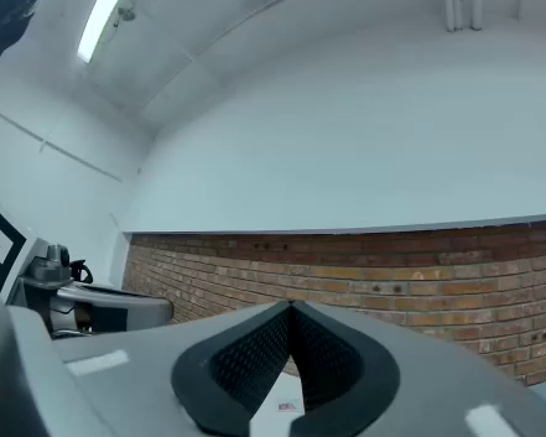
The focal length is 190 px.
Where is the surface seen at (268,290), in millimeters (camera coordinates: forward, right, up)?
(954, -31, -379)

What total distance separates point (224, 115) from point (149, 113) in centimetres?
160.8

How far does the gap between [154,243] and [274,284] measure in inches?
73.07

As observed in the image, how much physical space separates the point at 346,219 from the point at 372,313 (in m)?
0.395

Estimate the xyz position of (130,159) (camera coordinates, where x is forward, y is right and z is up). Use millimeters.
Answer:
(2642, -2345, 949)

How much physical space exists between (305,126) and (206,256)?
3.655ft

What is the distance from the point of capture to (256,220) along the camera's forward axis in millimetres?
936

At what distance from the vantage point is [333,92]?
2.749 ft

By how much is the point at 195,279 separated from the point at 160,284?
717 mm

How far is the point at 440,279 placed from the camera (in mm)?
509

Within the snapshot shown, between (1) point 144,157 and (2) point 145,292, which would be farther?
(1) point 144,157

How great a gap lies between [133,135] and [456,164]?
378.3cm

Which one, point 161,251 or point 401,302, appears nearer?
point 401,302

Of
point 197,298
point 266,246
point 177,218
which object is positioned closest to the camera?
point 266,246

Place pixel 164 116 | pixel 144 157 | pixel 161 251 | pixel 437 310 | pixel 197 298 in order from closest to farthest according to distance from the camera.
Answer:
pixel 437 310
pixel 197 298
pixel 161 251
pixel 164 116
pixel 144 157

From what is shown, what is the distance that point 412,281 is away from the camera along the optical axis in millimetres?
569

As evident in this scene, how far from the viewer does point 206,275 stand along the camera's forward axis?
1320 millimetres

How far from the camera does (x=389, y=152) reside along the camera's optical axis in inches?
23.95

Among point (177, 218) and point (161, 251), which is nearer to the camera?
point (177, 218)

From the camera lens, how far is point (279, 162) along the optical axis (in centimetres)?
94.1

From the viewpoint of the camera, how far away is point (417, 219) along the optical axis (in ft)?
1.656

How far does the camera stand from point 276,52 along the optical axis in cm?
135.6

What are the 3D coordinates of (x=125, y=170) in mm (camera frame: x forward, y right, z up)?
(2584, -2371, 753)
